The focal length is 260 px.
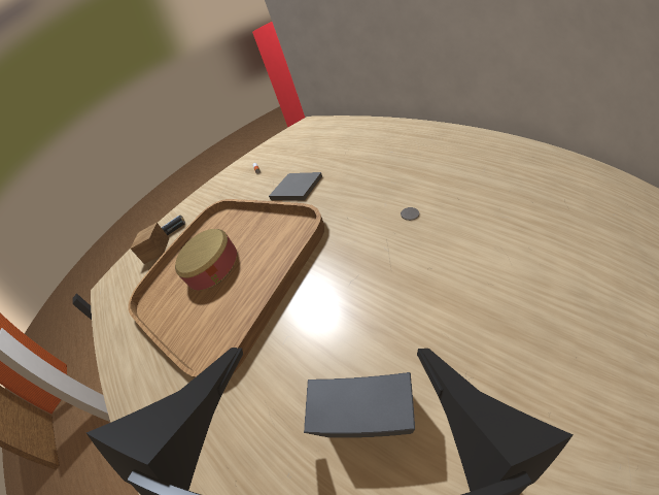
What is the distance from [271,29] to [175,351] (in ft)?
8.667

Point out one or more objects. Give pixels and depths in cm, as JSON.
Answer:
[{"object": "tray", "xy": [237, 295], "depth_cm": 28.0}, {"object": "block", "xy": [360, 406], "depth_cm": 12.4}, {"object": "can", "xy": [206, 259], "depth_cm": 28.4}, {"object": "battery", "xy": [173, 225], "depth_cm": 43.2}, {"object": "coin", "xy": [410, 213], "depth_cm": 30.0}, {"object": "tile", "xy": [296, 187], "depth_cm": 40.2}]

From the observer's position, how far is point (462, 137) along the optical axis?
1.346ft

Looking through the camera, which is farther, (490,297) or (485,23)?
(485,23)

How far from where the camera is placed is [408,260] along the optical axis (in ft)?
0.839

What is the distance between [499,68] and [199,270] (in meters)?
0.574

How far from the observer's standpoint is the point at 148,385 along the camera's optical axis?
219 millimetres

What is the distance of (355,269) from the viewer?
26.6cm

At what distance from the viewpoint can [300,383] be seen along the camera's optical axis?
0.195 metres

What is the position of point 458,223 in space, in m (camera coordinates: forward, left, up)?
(0.271, -0.148, 0.028)

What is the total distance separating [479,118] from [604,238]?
0.339 meters

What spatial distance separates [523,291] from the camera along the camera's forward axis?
191mm

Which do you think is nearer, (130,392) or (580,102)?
(130,392)

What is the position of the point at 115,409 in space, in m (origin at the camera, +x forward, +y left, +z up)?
(0.197, 0.266, -0.202)

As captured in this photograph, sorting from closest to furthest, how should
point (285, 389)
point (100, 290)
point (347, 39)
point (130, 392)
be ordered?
point (285, 389) → point (130, 392) → point (100, 290) → point (347, 39)

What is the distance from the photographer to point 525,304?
0.596ft

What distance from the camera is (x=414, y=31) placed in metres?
0.361

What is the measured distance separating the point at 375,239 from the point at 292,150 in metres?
0.358
